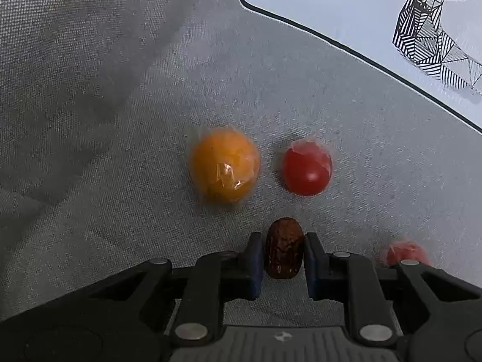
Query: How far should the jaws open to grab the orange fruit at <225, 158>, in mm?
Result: Maybe 36 mm.
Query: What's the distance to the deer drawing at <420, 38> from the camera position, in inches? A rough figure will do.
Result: It's roughly 10 in from the lens.
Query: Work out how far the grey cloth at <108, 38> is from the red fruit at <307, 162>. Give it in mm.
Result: ~128 mm
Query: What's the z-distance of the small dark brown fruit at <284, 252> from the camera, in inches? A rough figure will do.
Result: About 6 in.
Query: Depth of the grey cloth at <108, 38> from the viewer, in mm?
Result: Estimated at 134 mm.
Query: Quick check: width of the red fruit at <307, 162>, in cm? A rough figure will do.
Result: roughly 3 cm
